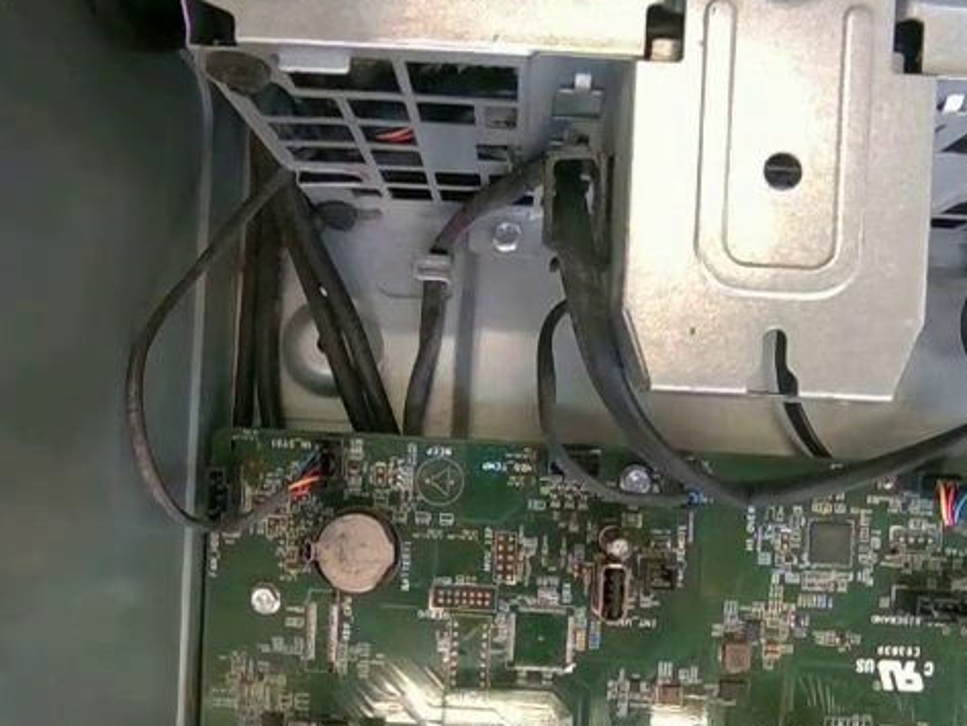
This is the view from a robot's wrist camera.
> To tow the metal drive cage at column 773, row 201 over to the round coin battery at column 352, row 549, which way should the robot drag it, right or left?
left
> If the picture were gradually cropped from its left side, which of the metal drive cage at column 773, row 201 or the round coin battery at column 352, row 549 would survive longer?
the metal drive cage
> A list sorted from nearest to farthest from the camera puts the round coin battery at column 352, row 549 before the metal drive cage at column 773, row 201. Is that order correct or wrong?
wrong
> A gripper starting at the camera moves straight at a fixed speed. Which of the round coin battery at column 352, row 549 or the metal drive cage at column 773, row 201 takes less time to reach?
the metal drive cage
